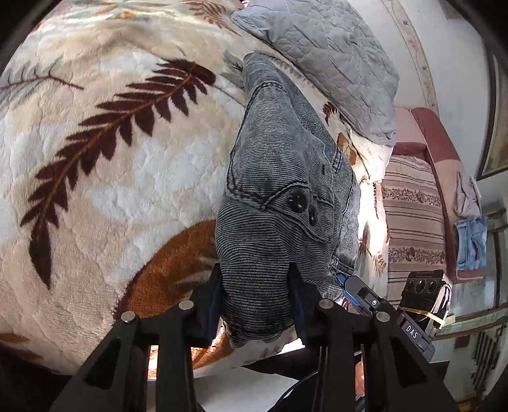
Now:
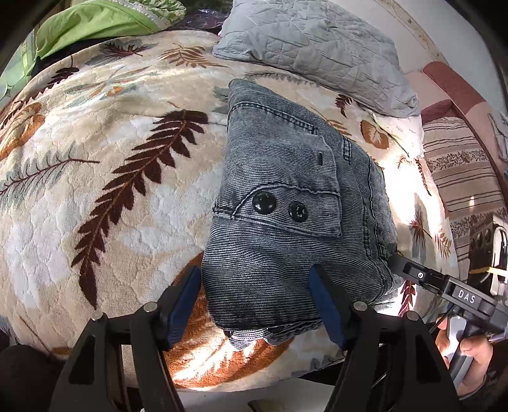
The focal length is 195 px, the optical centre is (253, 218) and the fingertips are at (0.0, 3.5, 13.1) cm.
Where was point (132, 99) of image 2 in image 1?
[142, 30]
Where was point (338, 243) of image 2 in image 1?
[325, 250]
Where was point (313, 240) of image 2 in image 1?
[313, 245]
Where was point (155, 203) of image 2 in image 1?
[140, 159]
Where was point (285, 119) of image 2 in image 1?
[298, 114]
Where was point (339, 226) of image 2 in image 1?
[333, 235]
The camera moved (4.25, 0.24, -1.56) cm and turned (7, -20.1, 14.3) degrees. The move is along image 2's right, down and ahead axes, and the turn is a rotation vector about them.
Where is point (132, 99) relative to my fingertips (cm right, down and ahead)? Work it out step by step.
In image 1: (142, 30)
Lens distortion: too large to triangulate
Depth ≈ 17.7 cm
Right of the camera ≈ -15.2 cm
Down from the camera ≈ -15.0 cm
From the fingertips = (right, down, depth) - fingertips = (-15.2, -15.0, 17.7) - (0.0, 3.5, 13.1) = (-15.2, -18.5, 4.6) cm
Is that point where the fingertips would close? no
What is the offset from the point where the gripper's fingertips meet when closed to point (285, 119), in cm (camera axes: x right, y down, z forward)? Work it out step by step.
In image 1: (298, 114)
Lens distortion: noticeable, but triangulation still works here
Without the rotation = (298, 114) rotated by (-7, 20.1, -14.3) degrees = (345, 115)
Shift in x = 345 - 285 = 60 px
Pixels from centre = 345 - 253 = 92 px
Depth = (focal length · move right - pixels from centre · move ahead) / shift = (195 · 4.25 - 92 · (-1.56)) / 60 = (828.75 - (-143.52)) / 60 = 972.27 / 60 = 16.2 cm
Right of the camera ≈ 3.0 cm
Down from the camera ≈ -9.2 cm
From the fingertips = (right, down, depth) - fingertips = (3.0, -9.2, 16.2) - (0.0, 3.5, 13.1) = (3.0, -12.7, 3.1) cm
Is that point where the fingertips would close? no
